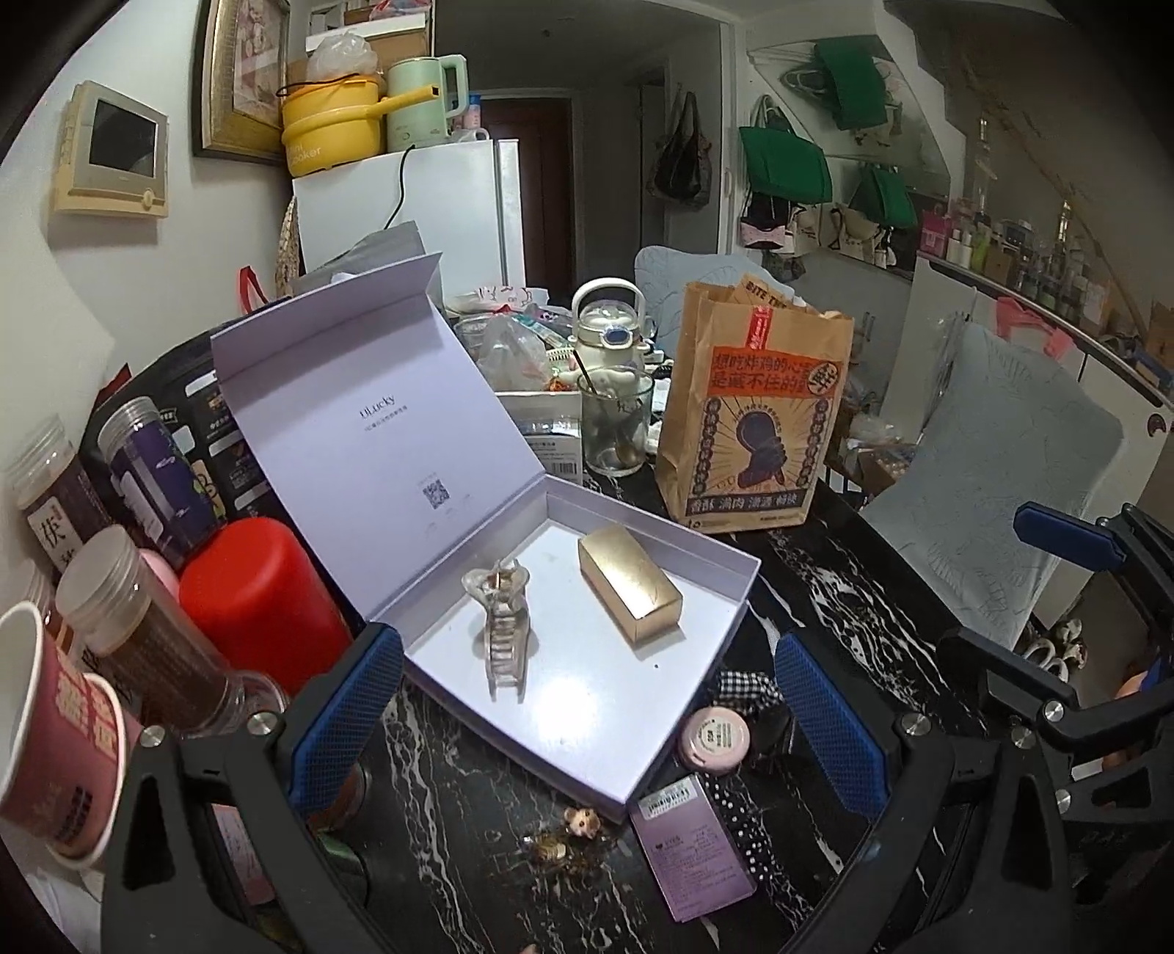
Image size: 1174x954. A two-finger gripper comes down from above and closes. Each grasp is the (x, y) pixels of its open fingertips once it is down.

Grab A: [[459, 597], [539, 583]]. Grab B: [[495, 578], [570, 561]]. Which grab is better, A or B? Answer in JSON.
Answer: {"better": "A", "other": "slips"}

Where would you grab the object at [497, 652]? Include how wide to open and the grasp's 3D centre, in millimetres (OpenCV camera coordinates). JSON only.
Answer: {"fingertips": [[461, 625], [550, 597]], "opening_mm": 74, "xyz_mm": [-62, 91, 343]}

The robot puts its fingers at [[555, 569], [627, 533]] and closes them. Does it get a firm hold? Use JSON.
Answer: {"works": false, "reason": "off_balance"}

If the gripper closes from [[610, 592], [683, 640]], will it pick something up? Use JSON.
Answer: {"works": false, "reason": "finger_hits_object"}

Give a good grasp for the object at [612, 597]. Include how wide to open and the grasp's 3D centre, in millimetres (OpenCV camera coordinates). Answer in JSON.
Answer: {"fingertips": [[605, 637], [687, 602]], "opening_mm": 78, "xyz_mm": [52, 101, 359]}

